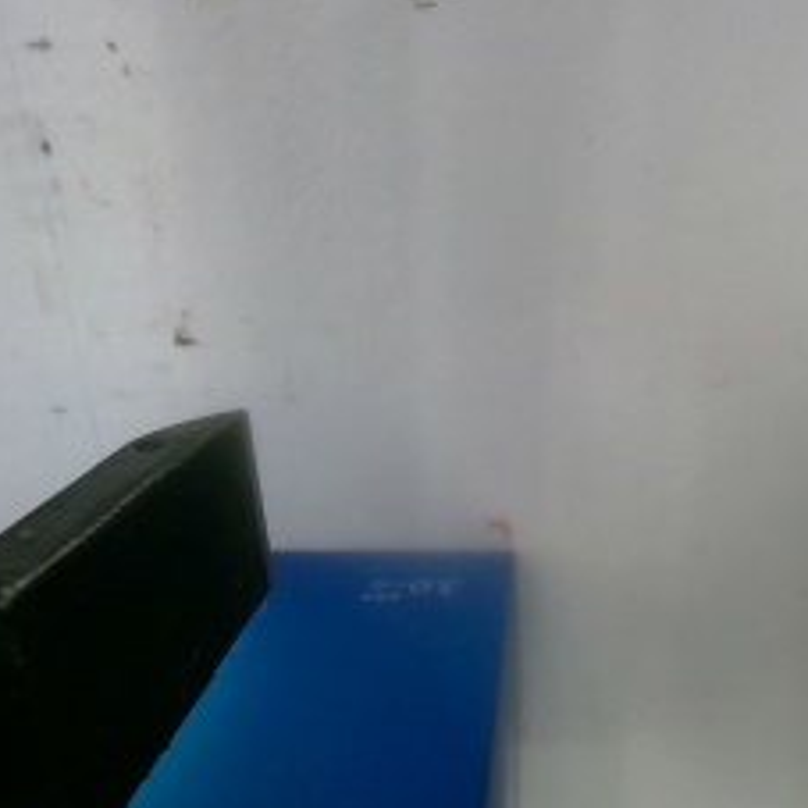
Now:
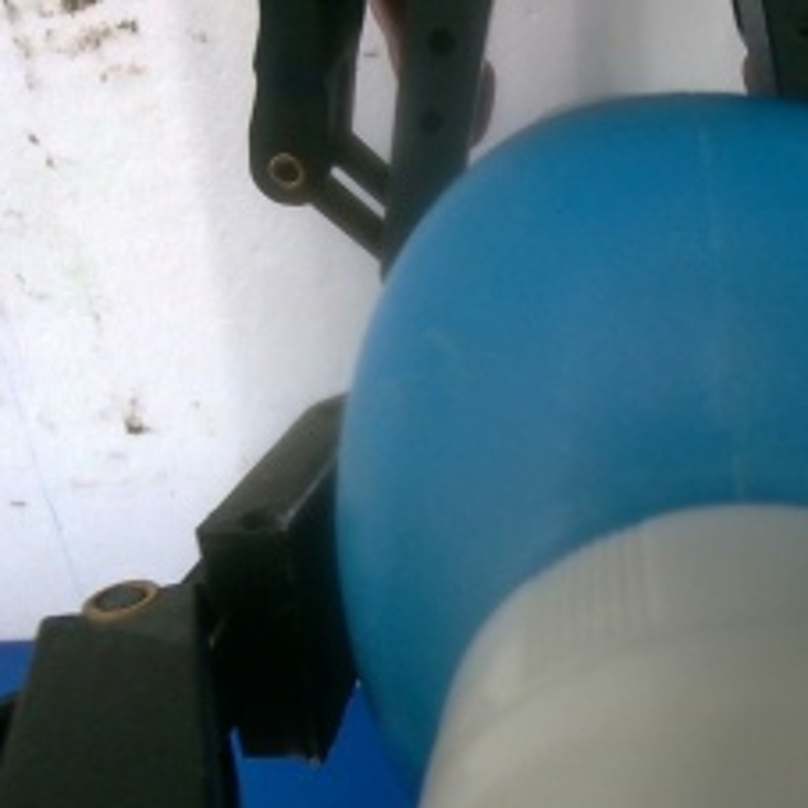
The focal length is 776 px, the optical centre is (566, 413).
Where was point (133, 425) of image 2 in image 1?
[182, 337]
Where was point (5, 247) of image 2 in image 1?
[72, 151]
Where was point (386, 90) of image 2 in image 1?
[461, 26]
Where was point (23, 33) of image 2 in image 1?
out of view
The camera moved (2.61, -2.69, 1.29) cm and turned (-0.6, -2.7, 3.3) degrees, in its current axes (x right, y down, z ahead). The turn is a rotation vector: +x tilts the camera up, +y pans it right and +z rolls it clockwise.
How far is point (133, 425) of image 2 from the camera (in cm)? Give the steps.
Same point in image 1: (182, 337)
Lens distortion: small
Without the rotation = (182, 337) rotated by (0.6, 2.7, -3.3) degrees = (222, 351)
Shift in x = 222 - 133 = 89 px
Pixels from centre = 222 - 566 = -344 px
Depth = (focal length * move right - pixels from centre * move ahead) / shift = (776 * 2.61 - (-344) * 1.29) / 89 = (2025.36 - (-443.76)) / 89 = 2469.12 / 89 = 27.7 cm
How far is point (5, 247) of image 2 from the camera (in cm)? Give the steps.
Same point in image 1: (72, 151)
Lens distortion: small
Without the rotation = (72, 151) rotated by (0.6, 2.7, -3.3) degrees = (106, 177)
Shift in x = 106 - 5 = 101 px
Pixels from centre = 106 - 566 = -460 px
Depth = (focal length * move right - pixels from centre * move ahead) / shift = (776 * 2.61 - (-460) * 1.29) / 101 = (2025.36 - (-593.4)) / 101 = 2618.76 / 101 = 25.9 cm
